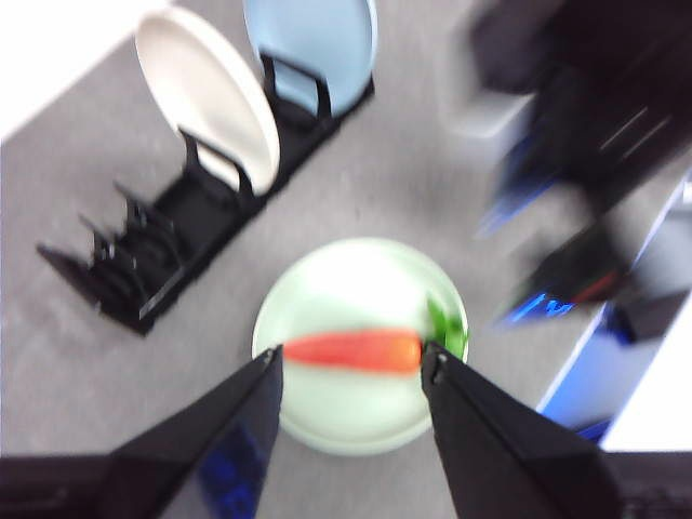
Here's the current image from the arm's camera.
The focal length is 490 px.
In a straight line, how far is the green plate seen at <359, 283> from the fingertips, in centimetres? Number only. 36.9
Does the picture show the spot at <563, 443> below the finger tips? yes
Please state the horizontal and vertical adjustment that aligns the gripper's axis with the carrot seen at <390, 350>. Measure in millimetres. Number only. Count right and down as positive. [33, 156]
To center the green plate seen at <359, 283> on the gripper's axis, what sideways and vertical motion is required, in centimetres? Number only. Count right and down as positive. [0.6, 12.7]
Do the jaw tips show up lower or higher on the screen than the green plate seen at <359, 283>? lower
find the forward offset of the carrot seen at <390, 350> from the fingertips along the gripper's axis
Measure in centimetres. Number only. 26.4
